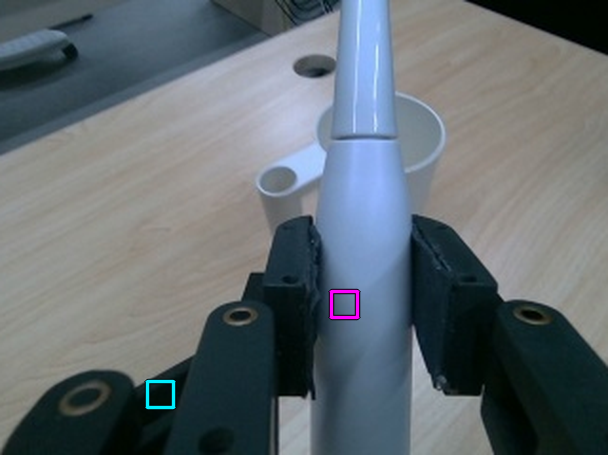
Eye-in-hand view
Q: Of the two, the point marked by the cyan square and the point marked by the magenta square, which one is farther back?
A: The point marked by the magenta square
